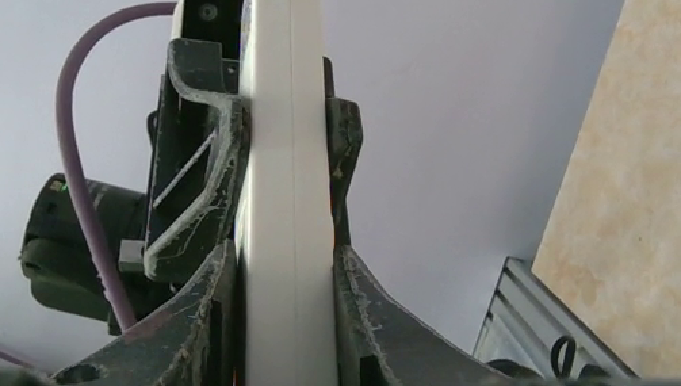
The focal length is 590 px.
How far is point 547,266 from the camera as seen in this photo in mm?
617

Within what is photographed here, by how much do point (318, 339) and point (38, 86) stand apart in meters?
0.604

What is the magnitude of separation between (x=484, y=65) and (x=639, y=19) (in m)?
0.152

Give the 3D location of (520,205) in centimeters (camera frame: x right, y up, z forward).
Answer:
(20.5, -1.3, 68.5)

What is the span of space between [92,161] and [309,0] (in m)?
0.543

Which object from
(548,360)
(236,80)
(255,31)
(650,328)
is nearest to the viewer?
(255,31)

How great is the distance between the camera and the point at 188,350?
82 mm

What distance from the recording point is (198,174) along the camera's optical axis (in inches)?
7.11

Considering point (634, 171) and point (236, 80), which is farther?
point (634, 171)

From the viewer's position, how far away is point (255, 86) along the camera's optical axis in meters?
0.147

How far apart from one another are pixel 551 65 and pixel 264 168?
57.9 centimetres

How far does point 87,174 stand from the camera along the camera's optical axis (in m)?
0.638

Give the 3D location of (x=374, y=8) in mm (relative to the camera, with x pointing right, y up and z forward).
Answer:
(35, 194, 613)

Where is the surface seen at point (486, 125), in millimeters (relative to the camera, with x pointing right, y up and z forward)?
(160, 75, 656)

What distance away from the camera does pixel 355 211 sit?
67.3 centimetres

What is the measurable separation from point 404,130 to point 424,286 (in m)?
0.189

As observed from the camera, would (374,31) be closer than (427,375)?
No

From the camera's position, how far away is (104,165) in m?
0.637

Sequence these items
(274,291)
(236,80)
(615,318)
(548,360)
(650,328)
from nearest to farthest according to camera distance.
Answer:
(274,291) → (236,80) → (650,328) → (615,318) → (548,360)

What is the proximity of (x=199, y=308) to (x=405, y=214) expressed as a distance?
586 millimetres

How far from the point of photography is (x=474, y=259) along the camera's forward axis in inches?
27.51

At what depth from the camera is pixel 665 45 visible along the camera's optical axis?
507 millimetres

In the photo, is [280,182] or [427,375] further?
[280,182]
